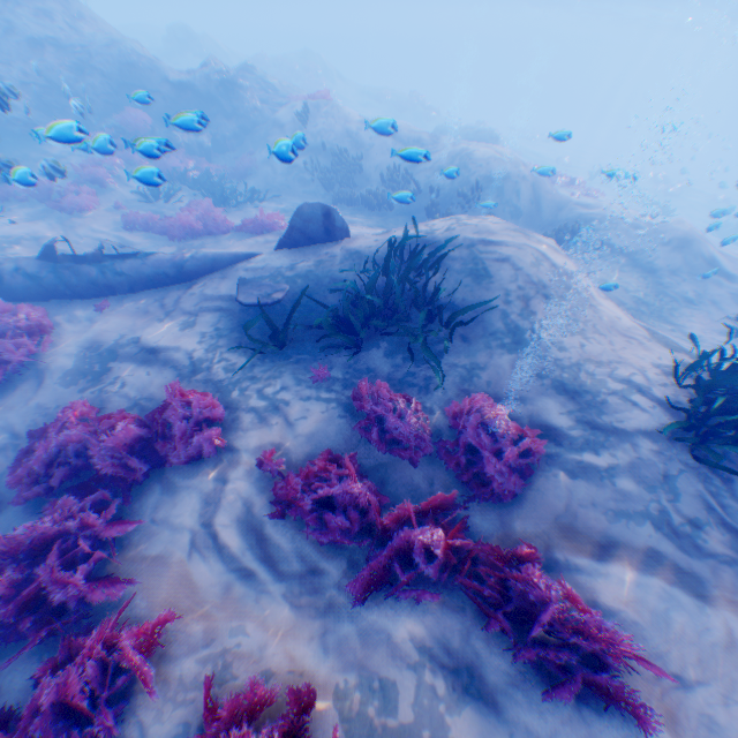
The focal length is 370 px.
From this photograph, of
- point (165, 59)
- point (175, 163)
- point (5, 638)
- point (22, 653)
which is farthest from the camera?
point (165, 59)

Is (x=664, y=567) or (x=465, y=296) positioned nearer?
(x=664, y=567)

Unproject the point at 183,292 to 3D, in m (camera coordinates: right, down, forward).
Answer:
(-4.32, -1.79, 8.62)

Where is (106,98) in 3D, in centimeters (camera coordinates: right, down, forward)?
(-1177, -1214, 1656)

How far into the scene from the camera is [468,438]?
4.78 metres

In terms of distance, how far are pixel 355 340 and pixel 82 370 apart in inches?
204

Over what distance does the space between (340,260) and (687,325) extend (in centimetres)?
999

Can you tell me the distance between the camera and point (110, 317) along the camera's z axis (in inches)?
321

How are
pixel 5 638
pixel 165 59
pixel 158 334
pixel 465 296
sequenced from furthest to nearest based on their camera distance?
1. pixel 165 59
2. pixel 158 334
3. pixel 465 296
4. pixel 5 638

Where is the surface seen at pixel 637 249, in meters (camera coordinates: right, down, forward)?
(8.96, -3.99, 12.34)

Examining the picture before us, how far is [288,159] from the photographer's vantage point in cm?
705

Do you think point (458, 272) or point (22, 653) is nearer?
point (22, 653)

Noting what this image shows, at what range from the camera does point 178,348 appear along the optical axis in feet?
22.3

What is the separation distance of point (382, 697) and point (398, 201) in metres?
9.27

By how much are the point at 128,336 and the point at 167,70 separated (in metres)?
16.8

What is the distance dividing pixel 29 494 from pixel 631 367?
8.96 m

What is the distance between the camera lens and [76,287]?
29.0 ft

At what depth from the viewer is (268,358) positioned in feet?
20.6

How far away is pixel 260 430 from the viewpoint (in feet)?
17.4

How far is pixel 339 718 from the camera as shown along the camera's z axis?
310 cm

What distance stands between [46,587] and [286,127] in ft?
64.9

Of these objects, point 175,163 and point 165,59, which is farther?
point 165,59

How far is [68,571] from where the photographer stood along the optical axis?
4070 mm
